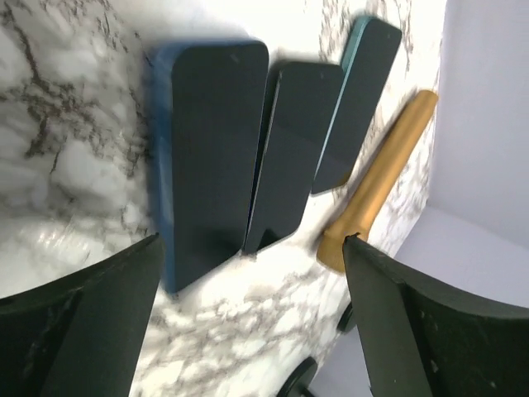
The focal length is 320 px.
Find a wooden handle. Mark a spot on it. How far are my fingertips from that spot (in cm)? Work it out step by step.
Where the fingertips would meet: pixel (252, 243), depth ≈ 14.9 cm
Wooden handle: pixel (357, 218), depth ≈ 34.4 cm
Forward = object depth - fingertip depth = 34.4 - 14.9 = 19.5 cm
Right of the fingertips ≈ 10.3 cm
Down from the fingertips ≈ -0.1 cm
Straight-line distance = sqrt(forward^2 + right^2 + down^2) = sqrt(19.5^2 + 10.3^2 + (-0.1)^2) = 22.1 cm
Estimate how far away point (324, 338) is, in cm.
62.2
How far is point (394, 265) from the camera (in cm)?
10.4
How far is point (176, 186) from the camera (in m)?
0.167
